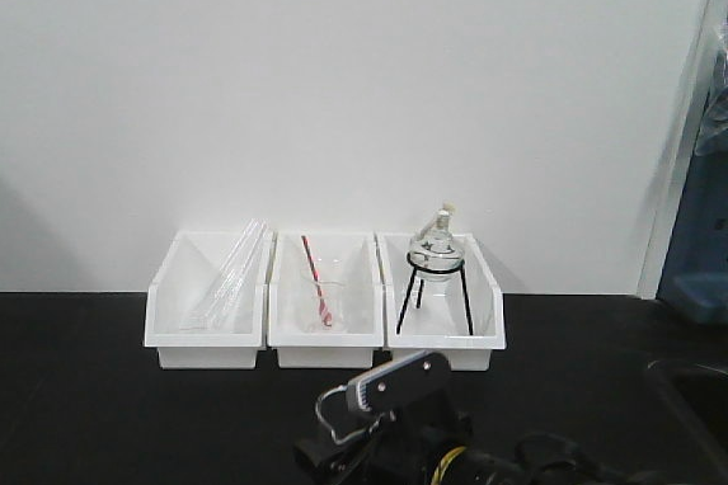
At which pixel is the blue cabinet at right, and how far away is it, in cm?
(694, 278), 99.9 cm
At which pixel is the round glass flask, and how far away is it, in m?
(433, 249), 0.898 m
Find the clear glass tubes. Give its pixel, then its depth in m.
(234, 278), 1.003 m
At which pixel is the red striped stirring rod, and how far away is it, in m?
(327, 316), 0.960 m
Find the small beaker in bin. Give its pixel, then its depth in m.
(311, 319), 0.969 m
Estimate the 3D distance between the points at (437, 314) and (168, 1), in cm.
61.1
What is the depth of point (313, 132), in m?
0.943
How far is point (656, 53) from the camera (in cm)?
89.9
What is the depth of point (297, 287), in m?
1.033
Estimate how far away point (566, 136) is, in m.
0.952
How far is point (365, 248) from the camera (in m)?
0.996
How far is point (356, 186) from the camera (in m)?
0.981
